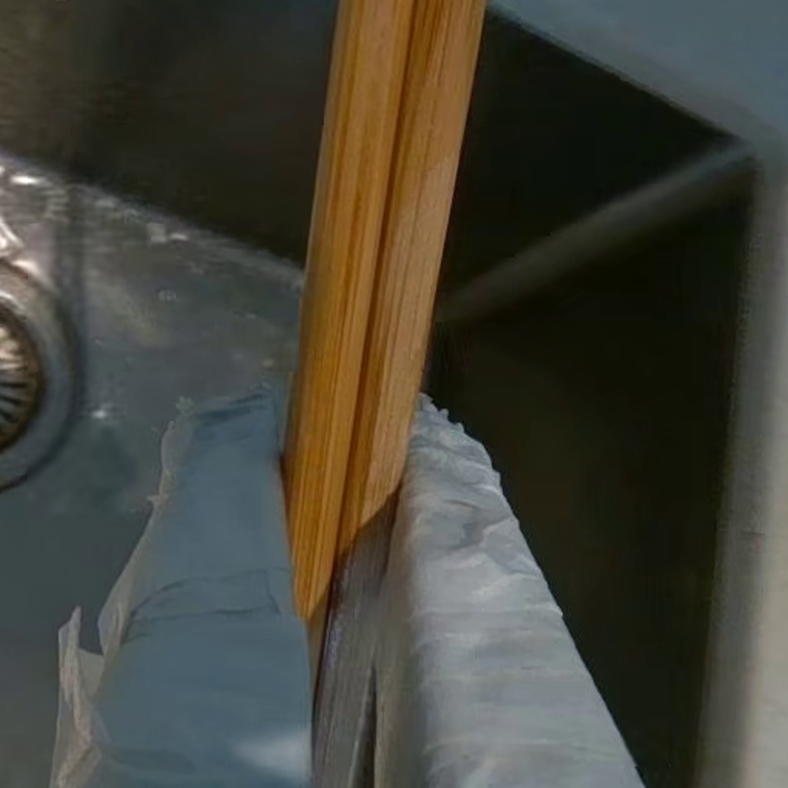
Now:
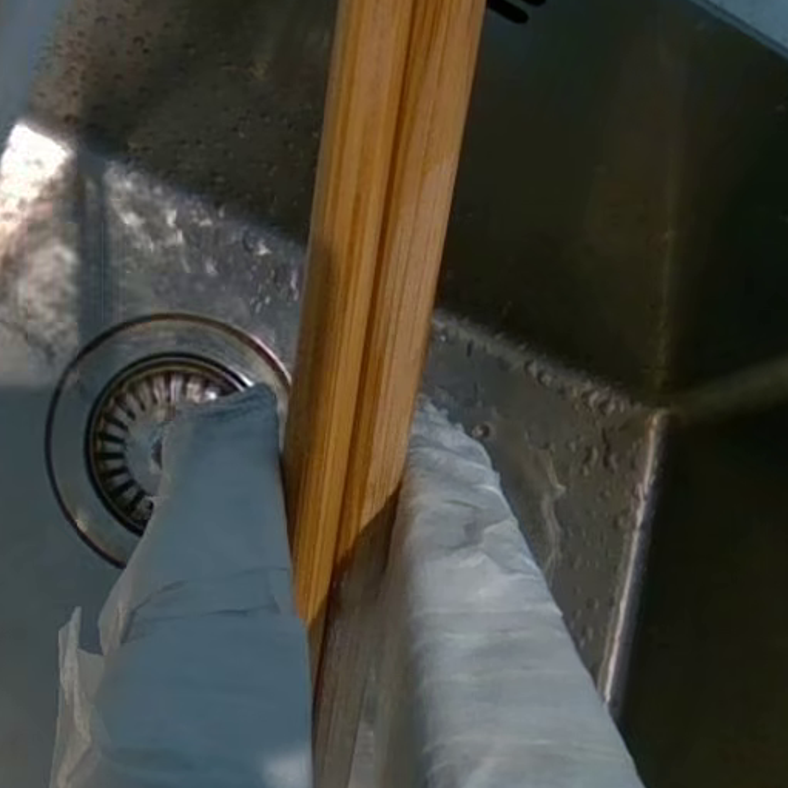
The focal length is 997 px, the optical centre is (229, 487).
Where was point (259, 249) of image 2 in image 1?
[22, 179]
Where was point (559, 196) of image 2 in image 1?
[269, 111]
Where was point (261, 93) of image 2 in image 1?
out of view
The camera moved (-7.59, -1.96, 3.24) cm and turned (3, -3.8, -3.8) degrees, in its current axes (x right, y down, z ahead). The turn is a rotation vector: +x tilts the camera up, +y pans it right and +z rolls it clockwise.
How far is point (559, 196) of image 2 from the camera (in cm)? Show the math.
Match in image 1: (269, 111)
Lens distortion: small
Corrected for the turn = (269, 111) rotated by (-3, 3.8, 3.8) degrees = (357, 173)
Parallax in x = 357 - 559 = -202 px
Pixels from centre = 357 - 229 = 128 px
Depth = (focal length * move right - pixels from centre * move ahead) / parallax = (997 * (-7.59) - 128 * 3.24) / (-202) = (-7567.23 - 414.72) / (-202) = -7981.95 / (-202) = 39.5 cm
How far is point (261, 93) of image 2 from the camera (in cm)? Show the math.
Match in image 1: out of view, so can't triangulate
Estimated depth ~ 38.9 cm
